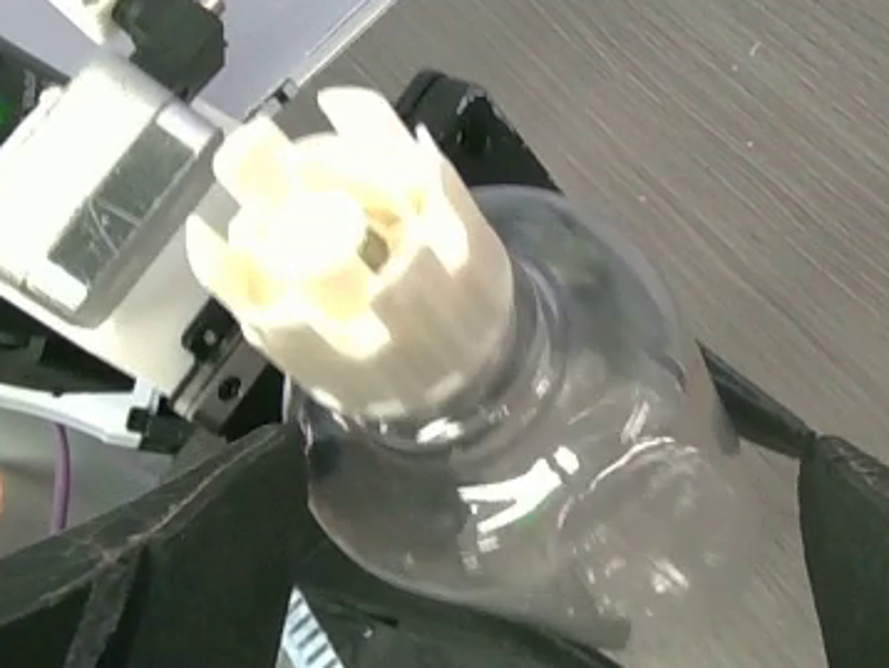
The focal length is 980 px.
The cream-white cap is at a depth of 104 mm.
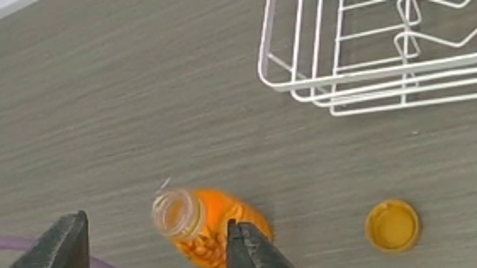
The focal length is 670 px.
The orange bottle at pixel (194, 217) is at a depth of 507 mm.
